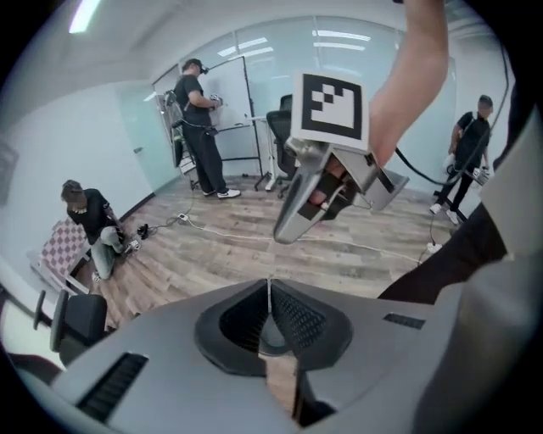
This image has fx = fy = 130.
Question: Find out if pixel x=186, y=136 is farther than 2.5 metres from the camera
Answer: No

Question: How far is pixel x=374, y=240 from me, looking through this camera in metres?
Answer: 0.884 metres or so.

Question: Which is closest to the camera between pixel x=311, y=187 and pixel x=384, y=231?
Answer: It looks like pixel x=311, y=187 is nearer.

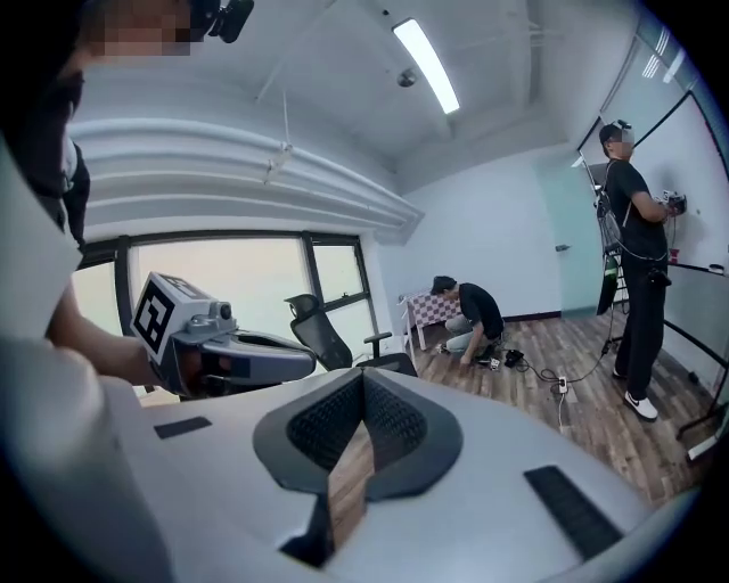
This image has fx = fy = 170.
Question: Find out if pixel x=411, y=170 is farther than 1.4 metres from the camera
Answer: Yes

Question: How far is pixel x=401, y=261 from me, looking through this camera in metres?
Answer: 2.965 metres or so.

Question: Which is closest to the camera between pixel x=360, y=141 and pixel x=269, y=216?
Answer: It looks like pixel x=269, y=216 is nearer.

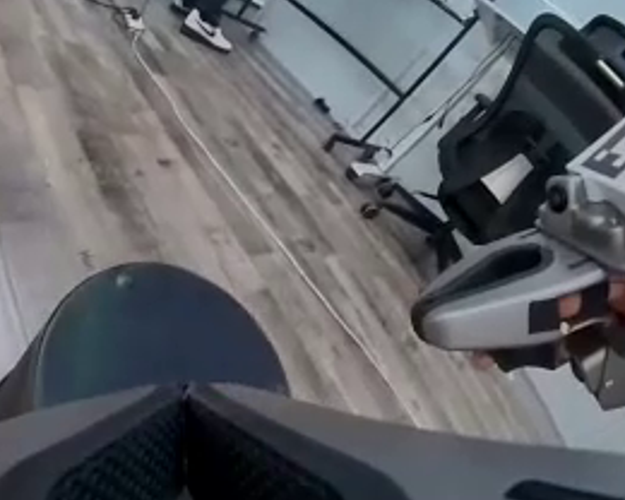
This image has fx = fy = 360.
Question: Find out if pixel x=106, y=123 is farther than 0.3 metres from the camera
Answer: Yes

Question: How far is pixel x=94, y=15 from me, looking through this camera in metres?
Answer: 1.018 metres or so.

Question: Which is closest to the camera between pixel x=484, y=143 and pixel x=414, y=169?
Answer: It looks like pixel x=484, y=143 is nearer.

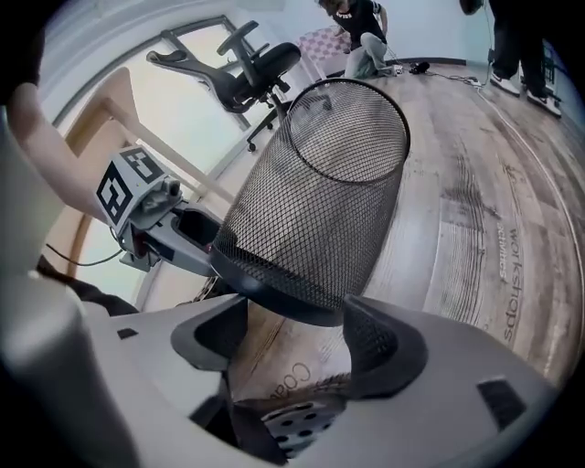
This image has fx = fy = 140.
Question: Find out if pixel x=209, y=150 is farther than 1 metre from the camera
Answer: Yes

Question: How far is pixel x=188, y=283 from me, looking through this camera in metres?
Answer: 0.448 metres or so.

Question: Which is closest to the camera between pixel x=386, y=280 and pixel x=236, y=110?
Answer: It looks like pixel x=386, y=280 is nearer.

